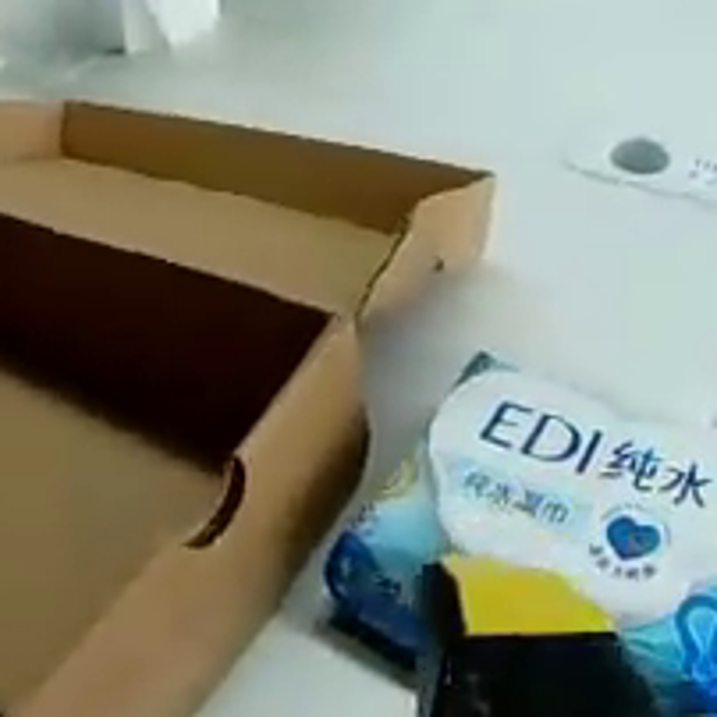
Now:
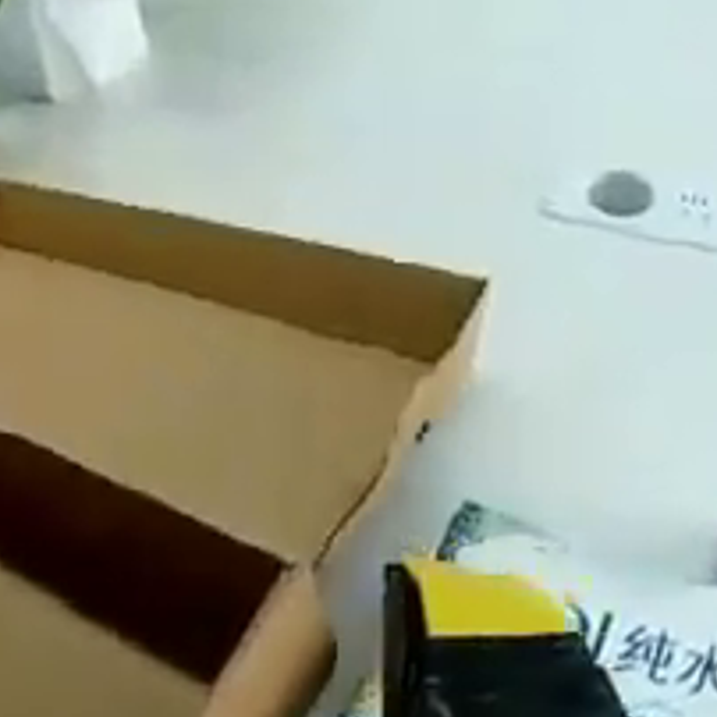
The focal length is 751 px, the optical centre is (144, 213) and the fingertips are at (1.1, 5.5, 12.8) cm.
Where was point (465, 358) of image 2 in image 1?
[476, 219]
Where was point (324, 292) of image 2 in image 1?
[355, 189]
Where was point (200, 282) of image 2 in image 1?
[253, 187]
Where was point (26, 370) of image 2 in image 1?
[96, 232]
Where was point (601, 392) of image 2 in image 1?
[606, 299]
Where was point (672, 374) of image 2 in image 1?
[672, 293]
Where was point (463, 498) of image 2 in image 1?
[479, 349]
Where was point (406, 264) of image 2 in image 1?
[425, 161]
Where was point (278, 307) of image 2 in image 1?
[315, 202]
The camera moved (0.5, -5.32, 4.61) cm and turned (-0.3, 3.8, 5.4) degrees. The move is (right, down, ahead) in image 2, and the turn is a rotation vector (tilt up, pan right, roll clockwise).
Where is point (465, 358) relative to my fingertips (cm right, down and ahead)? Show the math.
Same point in image 1: (476, 219)
Lens distortion: too large to triangulate
Estimated depth ≈ 27.5 cm
Right of the camera ≈ 12.7 cm
Down from the camera ≈ 5.8 cm
Offset = (right, down, depth) - fingertips = (12.7, 5.8, 27.5) - (1.1, 5.5, 12.8) = (11.6, 0.3, 14.7) cm
Would closing now pinch that exact spot? no
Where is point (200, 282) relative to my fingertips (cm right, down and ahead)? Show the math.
Same point in image 1: (253, 187)
Lens distortion: small
With the camera's turn undone = (253, 187) rotated by (0.3, -3.8, -5.4) degrees = (200, 176)
Shift in y = 176 - 282 = -106 px
Pixels from centre = 176 - 213 = -37 px
Depth = (focal length * move down - pixels from centre * move ahead) / shift = (751 * (-5.32) - (-37) * 4.61) / (-106) = (-3995.32 - (-170.57)) / (-106) = -3824.75 / (-106) = 36.1 cm
Right of the camera = (x - centre x) * depth / focal length = (200 - 144) * 36.1 / 751 = 2.7 cm
Down from the camera = (y - centre y) * depth / focal length = (282 - 213) * 36.1 / 751 = 3.3 cm
Offset = (right, down, depth) - fingertips = (2.7, 3.3, 36.1) - (1.1, 5.5, 12.8) = (1.6, -2.2, 23.3) cm
Would closing now pinch that exact spot? no
